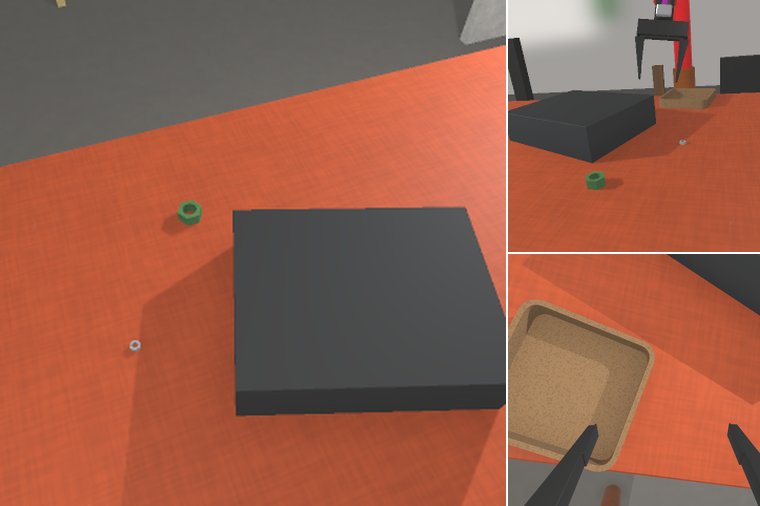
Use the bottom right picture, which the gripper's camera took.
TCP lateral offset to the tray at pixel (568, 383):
8.9 centimetres to the left
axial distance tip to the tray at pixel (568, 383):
5.5 centimetres
